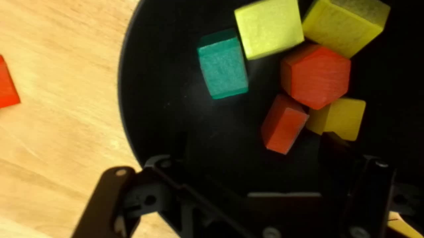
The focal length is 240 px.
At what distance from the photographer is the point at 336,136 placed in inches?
5.77

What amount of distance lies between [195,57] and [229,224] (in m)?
0.12

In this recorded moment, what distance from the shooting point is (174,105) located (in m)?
0.17

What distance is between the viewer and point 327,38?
140mm

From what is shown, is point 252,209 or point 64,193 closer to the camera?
point 252,209

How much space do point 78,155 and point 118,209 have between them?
0.16 meters

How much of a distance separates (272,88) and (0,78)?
0.21m

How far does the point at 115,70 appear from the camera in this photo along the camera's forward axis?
0.19 m

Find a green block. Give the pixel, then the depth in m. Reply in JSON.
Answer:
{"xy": [225, 69], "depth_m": 0.146}

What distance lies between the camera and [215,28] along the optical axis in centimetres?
16.1

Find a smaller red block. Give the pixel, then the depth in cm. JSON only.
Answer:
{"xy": [286, 128], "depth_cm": 16.5}

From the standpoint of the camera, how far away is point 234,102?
0.611ft

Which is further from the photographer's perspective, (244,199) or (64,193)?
(64,193)

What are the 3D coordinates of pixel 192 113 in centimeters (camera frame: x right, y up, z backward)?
(-1.5, 0.5, -18.2)

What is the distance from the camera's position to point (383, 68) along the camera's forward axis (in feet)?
0.46

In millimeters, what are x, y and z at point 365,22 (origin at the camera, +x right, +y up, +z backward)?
(79, 51, -127)

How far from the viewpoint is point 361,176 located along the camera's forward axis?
100 mm

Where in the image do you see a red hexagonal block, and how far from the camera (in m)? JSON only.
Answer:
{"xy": [319, 78], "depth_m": 0.145}

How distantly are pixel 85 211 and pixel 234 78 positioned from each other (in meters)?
0.10
